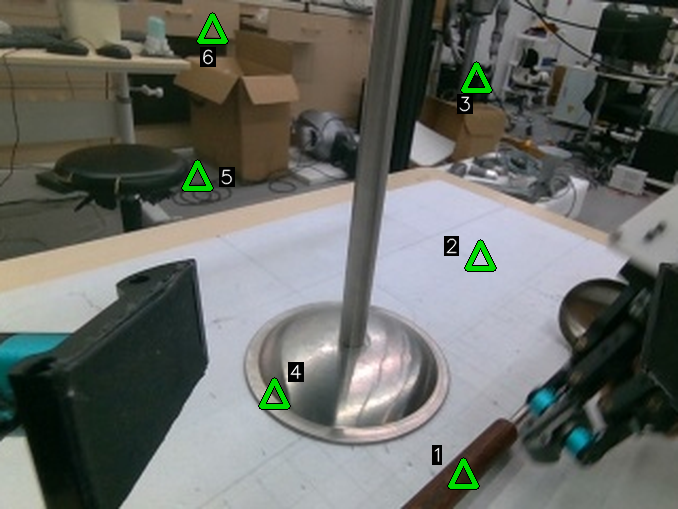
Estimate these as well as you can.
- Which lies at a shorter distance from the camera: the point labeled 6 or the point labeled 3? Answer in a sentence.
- That's the point labeled 6.
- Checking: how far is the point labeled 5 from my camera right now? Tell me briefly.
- Close to 2421 mm.
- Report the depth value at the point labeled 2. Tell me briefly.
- Somewhere near 530 mm.
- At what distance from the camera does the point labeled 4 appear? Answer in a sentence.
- That's 305 mm.
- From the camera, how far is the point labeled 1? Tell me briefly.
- Close to 251 mm.
